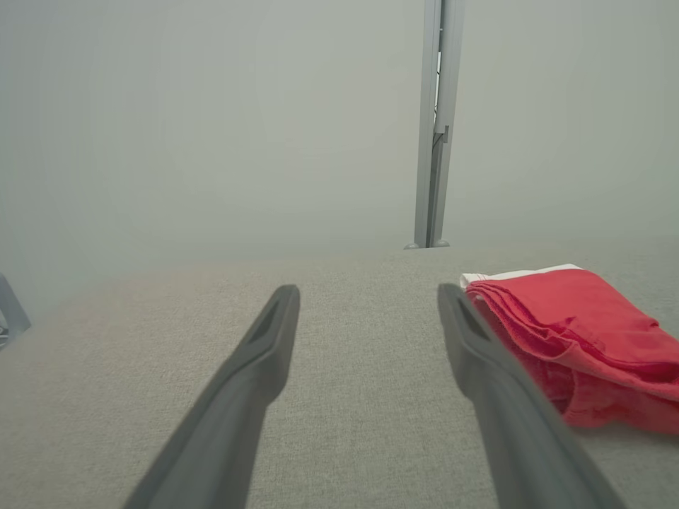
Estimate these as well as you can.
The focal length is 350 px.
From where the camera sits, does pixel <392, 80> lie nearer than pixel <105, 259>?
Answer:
yes
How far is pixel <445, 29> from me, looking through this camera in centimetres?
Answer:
64.6
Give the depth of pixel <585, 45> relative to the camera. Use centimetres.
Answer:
64.8
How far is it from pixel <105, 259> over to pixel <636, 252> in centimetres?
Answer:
98.1
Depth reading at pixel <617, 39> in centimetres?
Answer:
64.1
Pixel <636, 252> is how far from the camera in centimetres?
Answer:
42.9
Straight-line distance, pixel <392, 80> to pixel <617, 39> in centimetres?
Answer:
46.6
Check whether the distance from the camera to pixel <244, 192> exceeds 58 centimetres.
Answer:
yes
